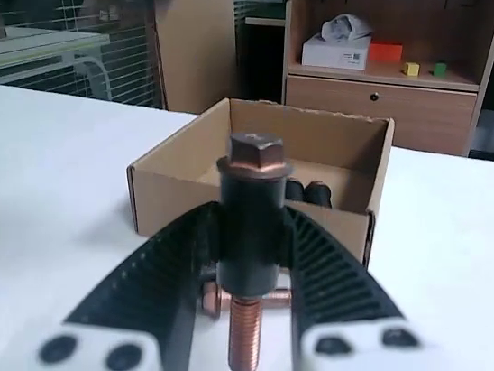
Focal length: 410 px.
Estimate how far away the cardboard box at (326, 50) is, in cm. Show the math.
True size: about 18.5 cm
Endpoints: (303, 49), (367, 53)
Size in the image = sqrt((367 - 303)^2 + (53 - 49)^2) = 64 px
Distance from the camera = focal length * true size / size in the image = 410 * 18.5 / 64 = 118.5 cm
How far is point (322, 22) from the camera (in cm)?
134.7
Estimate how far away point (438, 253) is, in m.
0.273
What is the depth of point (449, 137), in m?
1.089
